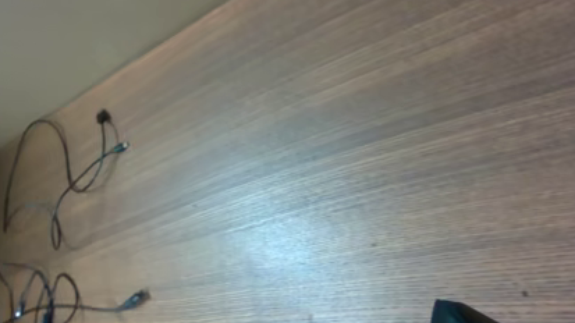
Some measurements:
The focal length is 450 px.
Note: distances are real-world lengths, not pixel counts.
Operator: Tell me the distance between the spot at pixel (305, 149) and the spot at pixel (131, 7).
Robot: Close to 0.290 meters.
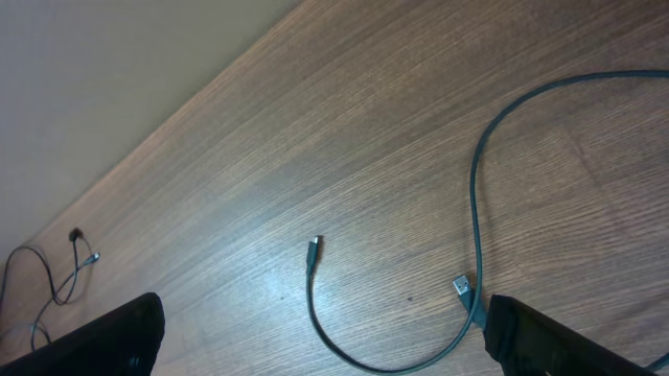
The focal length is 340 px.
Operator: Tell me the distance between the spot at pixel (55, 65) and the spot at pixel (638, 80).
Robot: Close to 0.561 meters.
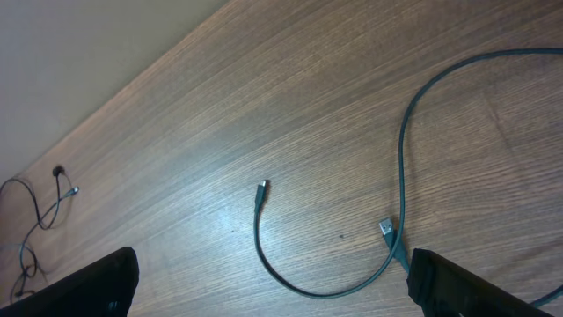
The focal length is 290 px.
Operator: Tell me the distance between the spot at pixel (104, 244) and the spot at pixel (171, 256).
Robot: Close to 0.169 meters.
